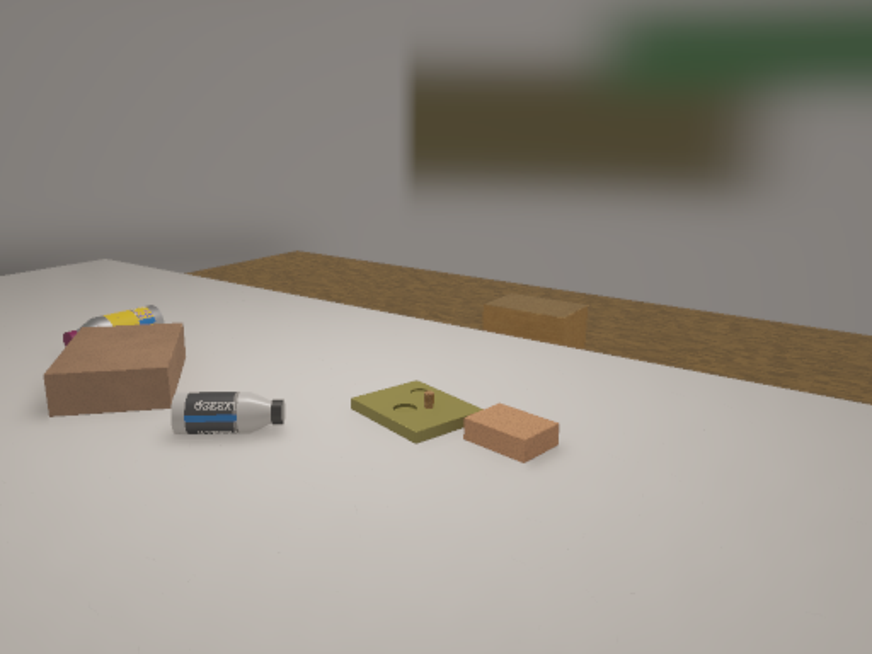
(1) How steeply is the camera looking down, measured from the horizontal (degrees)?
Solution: 16
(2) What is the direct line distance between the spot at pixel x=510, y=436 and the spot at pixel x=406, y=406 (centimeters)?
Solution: 16.9
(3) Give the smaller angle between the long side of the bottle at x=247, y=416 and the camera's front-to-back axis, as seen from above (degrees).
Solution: 86
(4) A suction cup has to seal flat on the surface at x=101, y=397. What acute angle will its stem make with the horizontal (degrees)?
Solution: 0
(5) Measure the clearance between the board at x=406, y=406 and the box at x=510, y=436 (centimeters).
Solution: 1.8
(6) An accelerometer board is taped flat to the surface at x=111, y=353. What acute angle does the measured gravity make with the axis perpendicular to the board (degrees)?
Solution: 0
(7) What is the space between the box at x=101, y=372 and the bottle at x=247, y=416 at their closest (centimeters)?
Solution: 5.7
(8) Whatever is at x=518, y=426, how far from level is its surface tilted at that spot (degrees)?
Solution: 1
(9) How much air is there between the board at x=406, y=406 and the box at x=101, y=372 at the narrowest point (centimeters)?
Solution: 22.9
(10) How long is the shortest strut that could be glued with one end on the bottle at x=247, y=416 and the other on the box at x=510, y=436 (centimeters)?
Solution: 21.3
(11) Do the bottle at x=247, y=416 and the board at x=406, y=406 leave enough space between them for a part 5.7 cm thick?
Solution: yes
